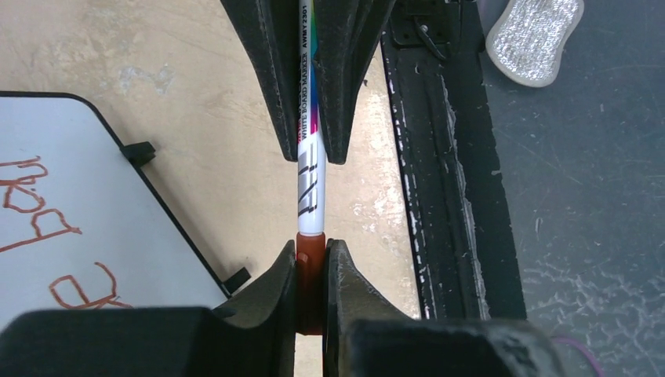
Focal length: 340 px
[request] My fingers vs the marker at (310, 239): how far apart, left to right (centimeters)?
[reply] Left by 0.2 centimeters
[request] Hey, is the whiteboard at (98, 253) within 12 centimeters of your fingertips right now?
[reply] No
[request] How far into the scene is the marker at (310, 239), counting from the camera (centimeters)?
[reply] Approx. 12.2 centimeters
